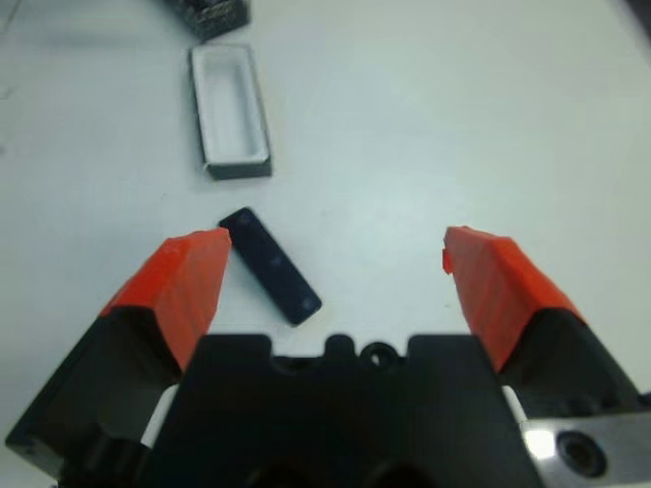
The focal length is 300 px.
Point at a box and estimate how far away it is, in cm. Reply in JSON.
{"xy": [231, 107], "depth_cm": 21.7}
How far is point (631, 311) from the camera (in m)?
0.275
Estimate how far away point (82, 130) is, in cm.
20.8
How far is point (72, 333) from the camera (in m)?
0.181
